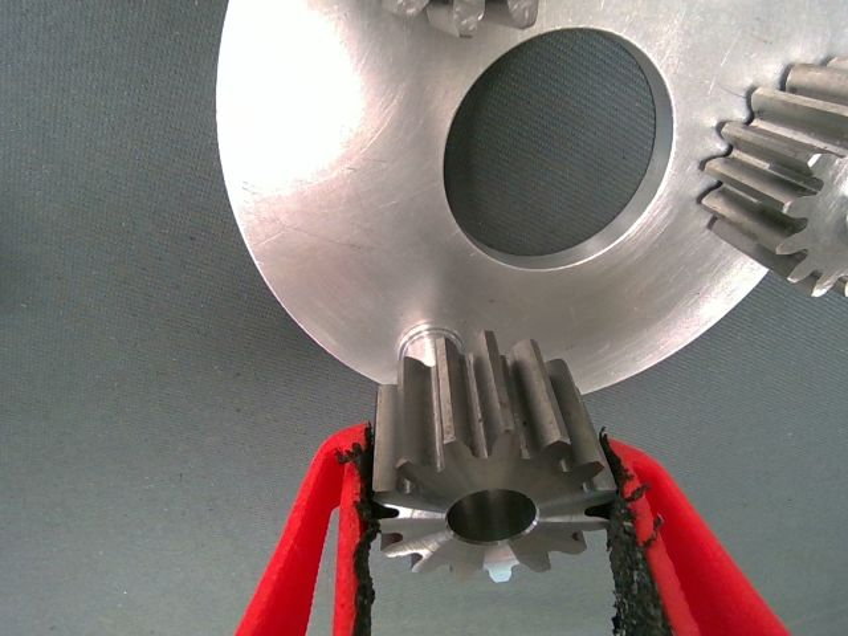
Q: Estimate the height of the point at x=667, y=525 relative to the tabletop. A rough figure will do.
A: 74 mm
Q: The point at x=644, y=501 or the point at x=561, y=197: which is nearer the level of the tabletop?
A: The point at x=561, y=197
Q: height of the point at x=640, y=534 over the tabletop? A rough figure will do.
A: 74 mm
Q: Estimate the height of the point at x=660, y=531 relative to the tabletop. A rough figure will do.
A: 74 mm
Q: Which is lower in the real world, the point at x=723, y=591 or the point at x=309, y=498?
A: The point at x=309, y=498
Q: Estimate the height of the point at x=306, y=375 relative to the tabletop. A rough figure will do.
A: 0 mm
